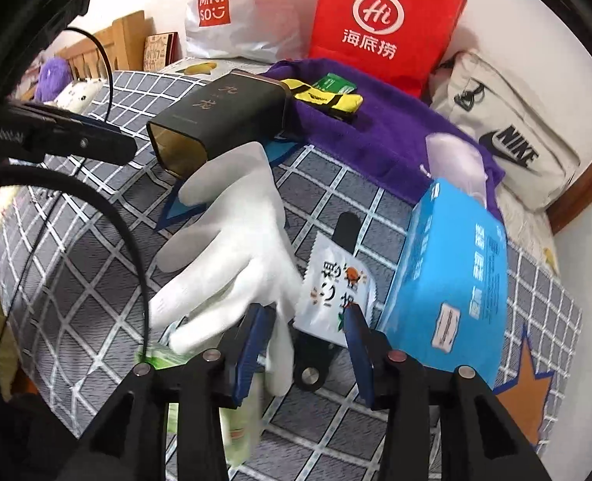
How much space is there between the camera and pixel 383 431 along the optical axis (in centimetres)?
12.0

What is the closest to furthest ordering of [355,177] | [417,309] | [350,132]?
[417,309], [350,132], [355,177]

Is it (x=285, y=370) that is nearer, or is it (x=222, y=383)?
(x=222, y=383)

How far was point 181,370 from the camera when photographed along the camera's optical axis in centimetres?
7.0

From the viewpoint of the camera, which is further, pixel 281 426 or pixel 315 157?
pixel 315 157

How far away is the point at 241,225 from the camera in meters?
0.13

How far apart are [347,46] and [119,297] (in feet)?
1.55

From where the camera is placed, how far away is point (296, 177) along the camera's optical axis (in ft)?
0.71

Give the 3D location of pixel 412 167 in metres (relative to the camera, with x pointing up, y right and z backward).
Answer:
(0.069, 0.108, -0.197)

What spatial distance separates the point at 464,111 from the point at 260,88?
0.32m

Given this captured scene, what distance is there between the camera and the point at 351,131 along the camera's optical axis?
8.22 inches

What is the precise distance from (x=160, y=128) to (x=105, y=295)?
14.0 centimetres

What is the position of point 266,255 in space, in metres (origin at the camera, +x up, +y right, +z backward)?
(-0.008, -0.016, -0.127)

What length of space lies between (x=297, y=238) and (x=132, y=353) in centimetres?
15.6

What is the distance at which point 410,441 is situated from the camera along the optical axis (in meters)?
0.04

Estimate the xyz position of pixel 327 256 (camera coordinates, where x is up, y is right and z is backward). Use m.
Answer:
(-0.011, 0.020, -0.153)

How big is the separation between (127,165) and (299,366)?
0.825ft

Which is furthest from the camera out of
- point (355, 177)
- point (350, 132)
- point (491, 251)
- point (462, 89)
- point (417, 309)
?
point (462, 89)

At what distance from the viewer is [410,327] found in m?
0.11

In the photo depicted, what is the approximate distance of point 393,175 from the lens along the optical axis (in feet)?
0.70

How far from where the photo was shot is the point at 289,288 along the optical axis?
0.426 ft

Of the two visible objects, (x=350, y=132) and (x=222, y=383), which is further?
(x=350, y=132)
